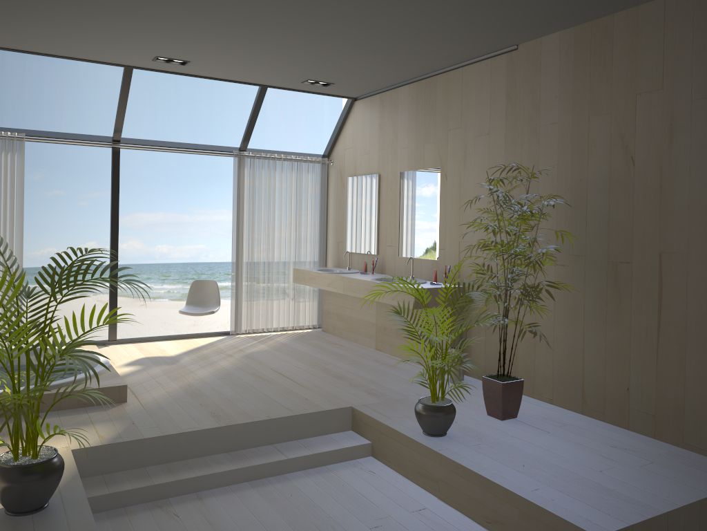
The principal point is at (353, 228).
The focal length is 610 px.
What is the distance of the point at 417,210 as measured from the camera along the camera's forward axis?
19.7 ft

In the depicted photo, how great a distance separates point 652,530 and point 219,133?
51.0 feet

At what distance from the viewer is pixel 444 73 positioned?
18.6ft

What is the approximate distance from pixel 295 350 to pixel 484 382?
2539mm

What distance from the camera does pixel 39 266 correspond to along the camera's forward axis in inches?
598

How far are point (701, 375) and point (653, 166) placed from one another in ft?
4.22

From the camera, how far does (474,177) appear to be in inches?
208

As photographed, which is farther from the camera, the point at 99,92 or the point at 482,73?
the point at 99,92

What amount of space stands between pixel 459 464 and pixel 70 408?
2.65 metres

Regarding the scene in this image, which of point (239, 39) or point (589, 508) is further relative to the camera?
point (239, 39)

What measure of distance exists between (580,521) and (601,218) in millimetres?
2116

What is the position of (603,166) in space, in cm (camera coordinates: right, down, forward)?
(171, -43, 417)

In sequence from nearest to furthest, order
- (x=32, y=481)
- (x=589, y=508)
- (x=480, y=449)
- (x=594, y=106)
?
1. (x=32, y=481)
2. (x=589, y=508)
3. (x=480, y=449)
4. (x=594, y=106)

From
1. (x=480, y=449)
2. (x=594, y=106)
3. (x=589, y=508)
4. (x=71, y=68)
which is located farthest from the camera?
(x=71, y=68)

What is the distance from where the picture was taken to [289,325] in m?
7.32

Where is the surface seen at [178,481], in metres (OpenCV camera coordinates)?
(-1.00, 1.44, 3.48)

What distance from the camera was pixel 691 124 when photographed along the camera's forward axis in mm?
3649

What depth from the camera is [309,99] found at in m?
17.5

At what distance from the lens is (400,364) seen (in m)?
5.71

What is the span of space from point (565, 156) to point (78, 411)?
3.84 metres

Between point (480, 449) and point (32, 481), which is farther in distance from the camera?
point (480, 449)

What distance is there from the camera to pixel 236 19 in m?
4.40

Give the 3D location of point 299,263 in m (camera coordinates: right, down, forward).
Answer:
(-0.65, 0.41, 7.32)
